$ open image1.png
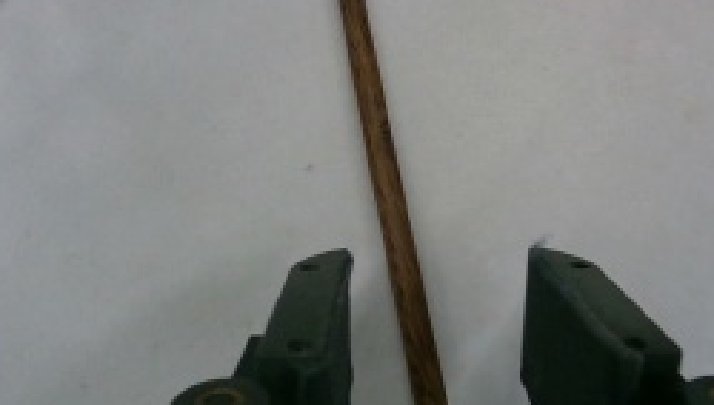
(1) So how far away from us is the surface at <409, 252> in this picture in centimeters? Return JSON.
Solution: {"value_cm": 12.8}
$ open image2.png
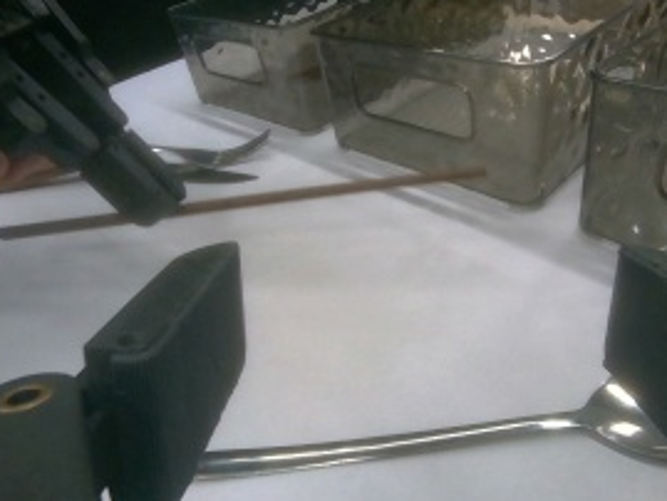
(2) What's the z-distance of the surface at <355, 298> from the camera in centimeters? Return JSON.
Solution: {"value_cm": 24.2}
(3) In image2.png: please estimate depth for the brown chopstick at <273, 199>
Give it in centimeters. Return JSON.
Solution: {"value_cm": 31.9}
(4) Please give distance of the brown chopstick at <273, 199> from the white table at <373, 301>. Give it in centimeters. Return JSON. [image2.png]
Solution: {"value_cm": 10.9}
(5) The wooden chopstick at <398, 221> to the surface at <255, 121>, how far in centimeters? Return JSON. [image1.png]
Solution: {"value_cm": 3.7}
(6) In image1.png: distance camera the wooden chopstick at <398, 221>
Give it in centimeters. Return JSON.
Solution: {"value_cm": 12.9}
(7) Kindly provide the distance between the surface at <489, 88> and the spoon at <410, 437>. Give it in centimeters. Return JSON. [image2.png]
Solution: {"value_cm": 15.7}
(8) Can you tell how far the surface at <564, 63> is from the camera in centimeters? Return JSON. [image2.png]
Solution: {"value_cm": 23.1}
